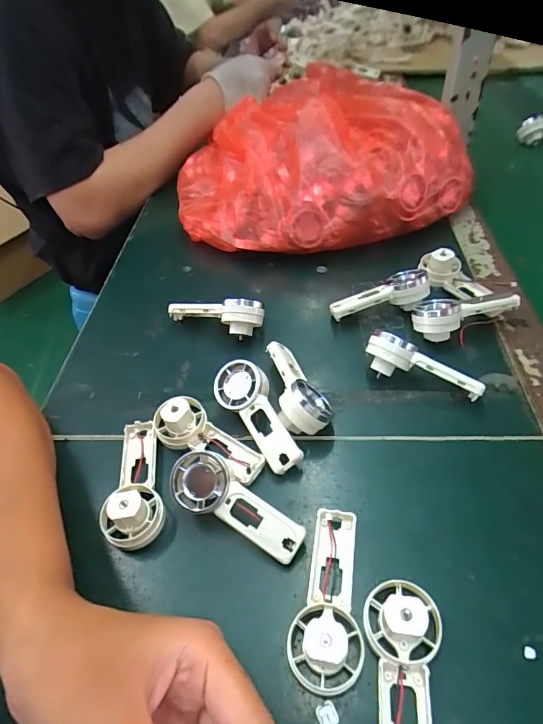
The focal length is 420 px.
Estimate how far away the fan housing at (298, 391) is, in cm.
33.6
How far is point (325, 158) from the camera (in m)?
0.45
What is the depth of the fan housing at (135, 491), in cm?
29.4
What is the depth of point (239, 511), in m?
0.27
